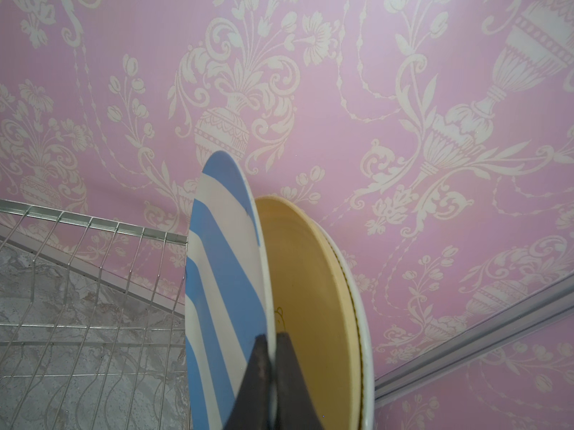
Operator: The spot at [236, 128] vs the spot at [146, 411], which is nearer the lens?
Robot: The spot at [236, 128]
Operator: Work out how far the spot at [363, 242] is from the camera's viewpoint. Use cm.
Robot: 43.4 centimetres
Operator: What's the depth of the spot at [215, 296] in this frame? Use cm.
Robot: 16.2 centimetres
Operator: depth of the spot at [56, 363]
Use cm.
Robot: 37.5 centimetres
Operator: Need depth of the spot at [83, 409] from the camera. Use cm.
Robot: 35.9 centimetres
